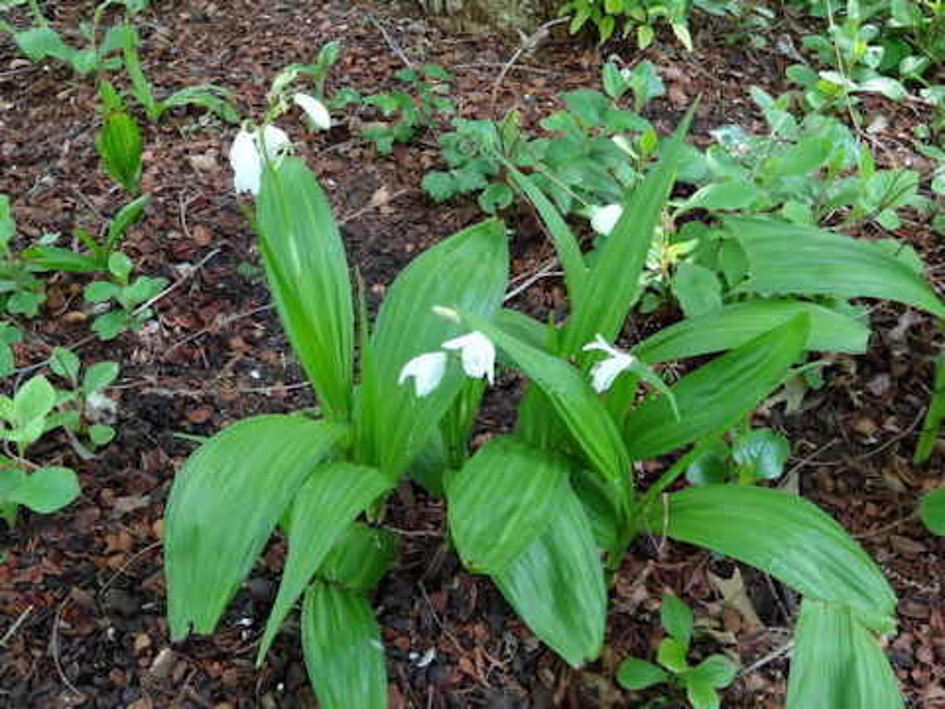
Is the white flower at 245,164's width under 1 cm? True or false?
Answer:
false
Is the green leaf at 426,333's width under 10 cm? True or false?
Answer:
true
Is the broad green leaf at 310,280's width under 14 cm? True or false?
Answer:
true
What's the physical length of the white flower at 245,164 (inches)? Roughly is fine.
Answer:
It comes to about 2 in.
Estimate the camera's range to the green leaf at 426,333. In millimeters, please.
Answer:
Its depth is about 943 mm.
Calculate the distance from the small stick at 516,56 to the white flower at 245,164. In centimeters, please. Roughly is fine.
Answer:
36 cm or so.
